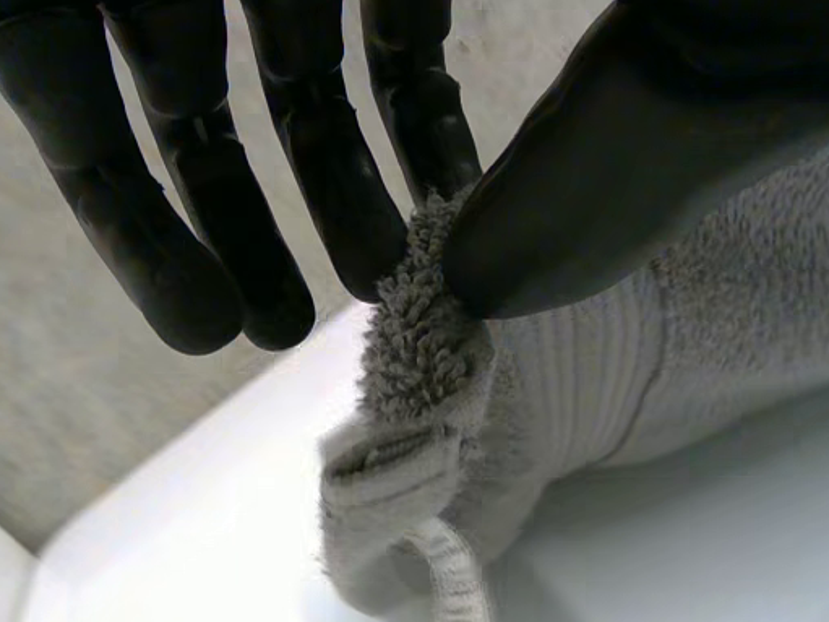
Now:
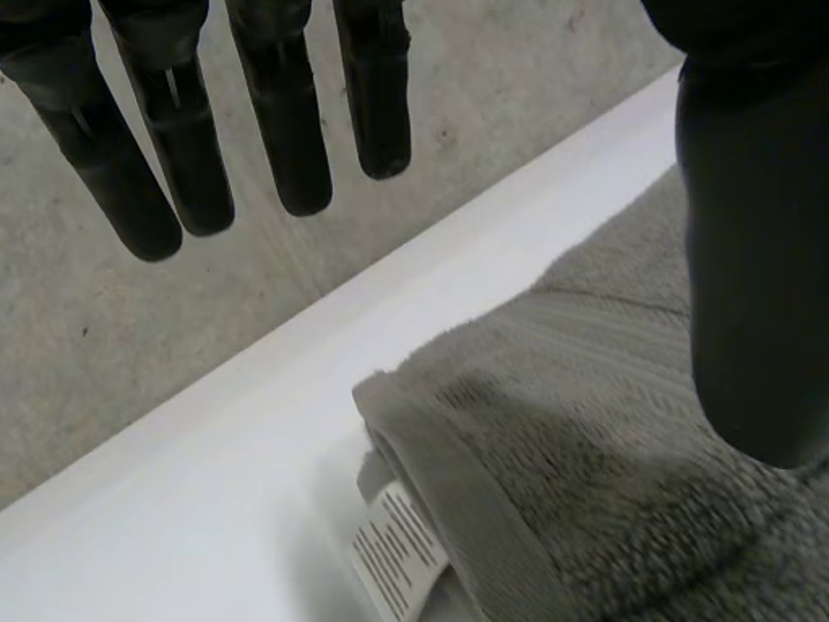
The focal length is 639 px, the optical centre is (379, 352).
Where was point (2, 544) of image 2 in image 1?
[231, 449]
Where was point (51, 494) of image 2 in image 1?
[252, 407]
